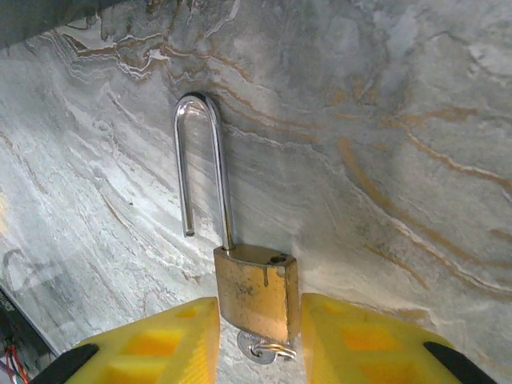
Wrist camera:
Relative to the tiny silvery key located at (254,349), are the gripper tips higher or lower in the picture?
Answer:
The gripper tips are higher in the picture.
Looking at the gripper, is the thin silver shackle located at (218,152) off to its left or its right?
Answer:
Left, as far as I can tell.
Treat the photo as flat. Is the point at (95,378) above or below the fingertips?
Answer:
The point at (95,378) appears below the fingertips in the photo.
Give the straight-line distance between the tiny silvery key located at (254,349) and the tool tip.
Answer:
3.5 cm, roughly.
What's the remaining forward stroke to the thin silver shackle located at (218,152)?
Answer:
The thin silver shackle located at (218,152) is 3.4 cm ahead.
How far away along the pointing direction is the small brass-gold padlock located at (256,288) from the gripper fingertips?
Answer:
Around 0.8 cm to go.
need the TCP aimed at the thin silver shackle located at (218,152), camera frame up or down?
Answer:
Shift up.
